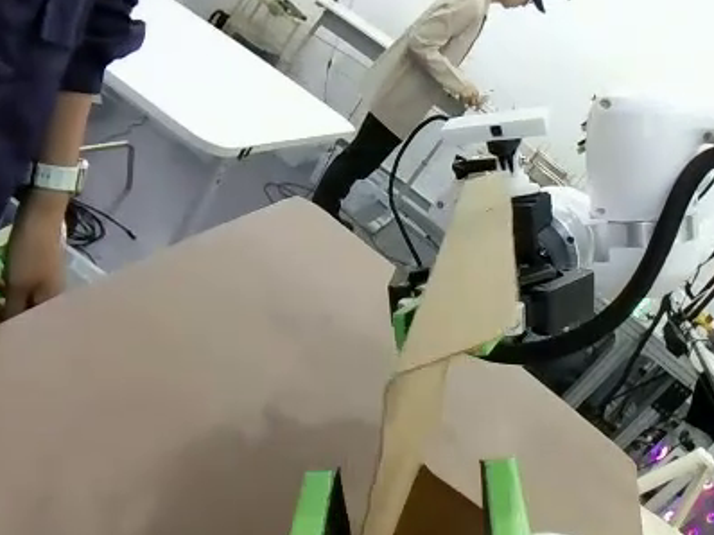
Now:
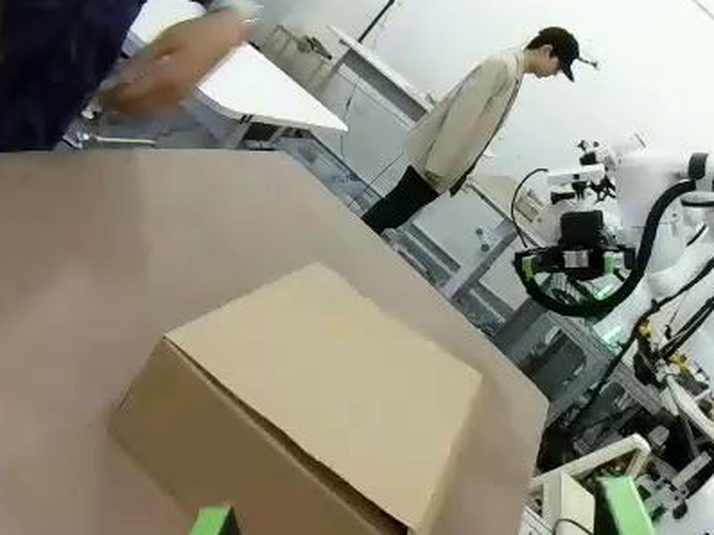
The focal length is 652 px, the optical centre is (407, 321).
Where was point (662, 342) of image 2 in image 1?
[686, 301]
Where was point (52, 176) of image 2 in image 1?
[13, 375]
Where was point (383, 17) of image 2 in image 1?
out of view
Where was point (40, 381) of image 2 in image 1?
out of view
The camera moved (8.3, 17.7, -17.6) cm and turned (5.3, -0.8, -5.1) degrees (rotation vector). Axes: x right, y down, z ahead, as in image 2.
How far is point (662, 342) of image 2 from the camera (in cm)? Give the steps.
In image 1: (686, 301)
Lens distortion: too large to triangulate
Depth ≈ 296.2 cm
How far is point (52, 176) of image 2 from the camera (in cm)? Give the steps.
In image 1: (13, 375)
Lens distortion: too large to triangulate
Depth ≈ 52.8 cm
